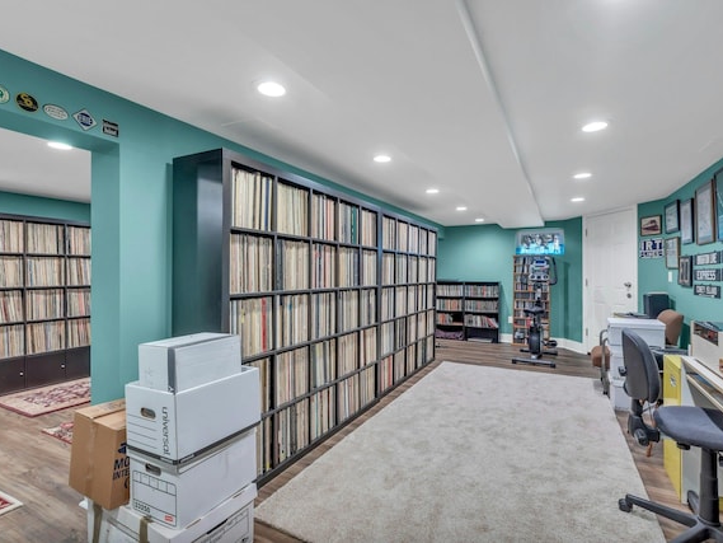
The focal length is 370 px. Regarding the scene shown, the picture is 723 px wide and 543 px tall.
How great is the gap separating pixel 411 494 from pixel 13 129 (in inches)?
108

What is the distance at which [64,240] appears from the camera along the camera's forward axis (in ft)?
14.7

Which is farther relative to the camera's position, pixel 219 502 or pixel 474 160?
pixel 474 160

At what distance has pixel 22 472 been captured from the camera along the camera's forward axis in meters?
2.42

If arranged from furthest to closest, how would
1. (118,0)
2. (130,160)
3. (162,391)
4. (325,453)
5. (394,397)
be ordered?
(394,397), (325,453), (130,160), (162,391), (118,0)

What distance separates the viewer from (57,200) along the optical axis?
4.68 meters

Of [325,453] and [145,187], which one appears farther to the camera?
[325,453]

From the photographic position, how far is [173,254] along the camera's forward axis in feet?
7.27

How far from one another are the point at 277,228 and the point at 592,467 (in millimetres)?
2525

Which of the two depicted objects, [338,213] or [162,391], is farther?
[338,213]

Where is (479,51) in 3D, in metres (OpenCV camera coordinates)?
(0.48, -0.89, 1.48)

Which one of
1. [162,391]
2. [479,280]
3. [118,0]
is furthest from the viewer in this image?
[479,280]

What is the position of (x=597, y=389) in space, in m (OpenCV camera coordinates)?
(2.48, 1.24, 3.78)

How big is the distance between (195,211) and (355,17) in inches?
55.7

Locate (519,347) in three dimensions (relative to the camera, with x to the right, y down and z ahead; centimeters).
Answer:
(264, 127, 607)

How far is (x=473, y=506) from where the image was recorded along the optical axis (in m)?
1.95

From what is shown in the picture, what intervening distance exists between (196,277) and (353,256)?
56.6 inches

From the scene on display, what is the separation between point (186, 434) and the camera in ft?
4.98

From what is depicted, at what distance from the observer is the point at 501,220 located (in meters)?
5.81

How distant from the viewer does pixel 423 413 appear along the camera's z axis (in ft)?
10.6

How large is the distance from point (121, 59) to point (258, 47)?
631 millimetres

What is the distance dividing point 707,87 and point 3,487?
174 inches

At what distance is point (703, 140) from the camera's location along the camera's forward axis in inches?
97.2
